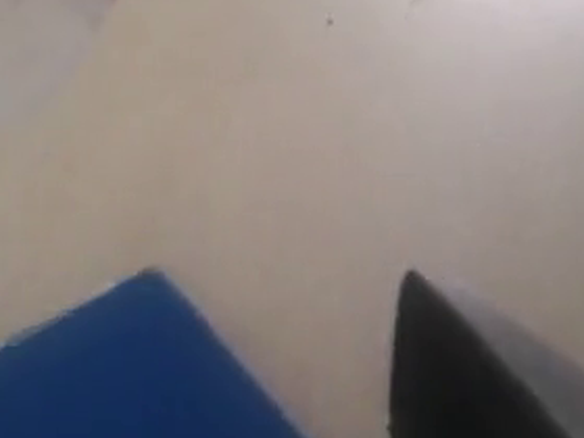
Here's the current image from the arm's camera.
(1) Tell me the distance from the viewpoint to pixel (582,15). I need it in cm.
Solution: about 37.8 cm
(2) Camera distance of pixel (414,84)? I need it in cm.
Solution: about 35.2 cm
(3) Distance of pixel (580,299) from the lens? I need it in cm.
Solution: about 28.9 cm
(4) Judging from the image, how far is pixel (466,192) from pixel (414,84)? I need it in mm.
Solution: about 53 mm
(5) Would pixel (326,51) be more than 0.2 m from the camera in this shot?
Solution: yes
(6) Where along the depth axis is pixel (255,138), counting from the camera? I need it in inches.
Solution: about 13.2 in
